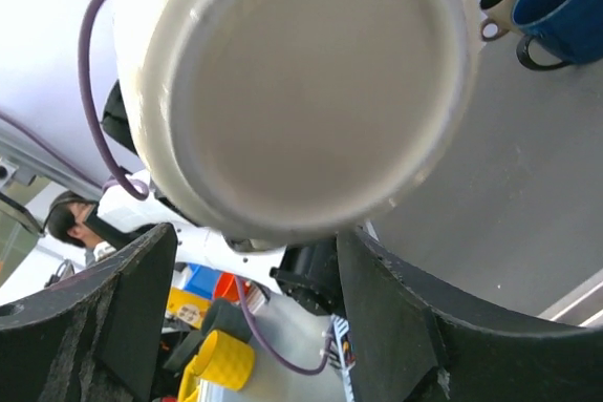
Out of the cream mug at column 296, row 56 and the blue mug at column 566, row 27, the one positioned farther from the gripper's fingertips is the blue mug.
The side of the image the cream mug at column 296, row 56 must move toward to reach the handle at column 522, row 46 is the right.
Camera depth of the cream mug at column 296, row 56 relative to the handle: closer.
